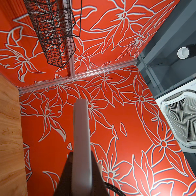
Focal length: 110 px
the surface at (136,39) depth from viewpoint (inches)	29
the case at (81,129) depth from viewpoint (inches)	3
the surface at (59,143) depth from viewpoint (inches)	27
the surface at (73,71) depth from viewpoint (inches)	29
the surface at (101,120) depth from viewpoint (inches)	31
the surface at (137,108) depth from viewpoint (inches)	34
